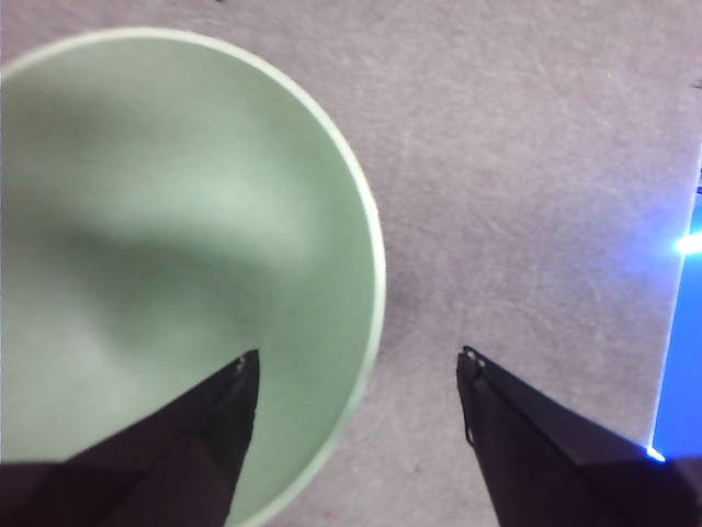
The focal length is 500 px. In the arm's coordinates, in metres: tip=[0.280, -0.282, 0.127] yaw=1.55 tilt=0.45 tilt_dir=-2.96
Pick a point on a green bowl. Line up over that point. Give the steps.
Green bowl: pixel (191, 225)
Going straight down, the gripper lands at: (364, 358)
Offset right in the picture: about -0.087 m
Offset up in the picture: about 0.053 m
Picture right, in the arm's axes = (cos(yaw), sin(yaw)) = (cos(1.55), sin(1.55)) = (0.021, 1.000)
Picture up, in the arm's axes = (-sin(yaw), cos(yaw)) = (-1.000, 0.021)
Move = offset right * picture right + offset up * picture up = -0.087 * (0.021, 1.000) + 0.053 * (-1.000, 0.021) = (-0.055, -0.086) m
Target = tip + move = (0.280, -0.282) + (-0.055, -0.086) = (0.225, -0.368) m
Length of the move = sqrt((-0.055)^2 + (-0.086)^2) = 0.102 m
Already lined up (within 0.02 m)? 0.102 >= 0.02, so no
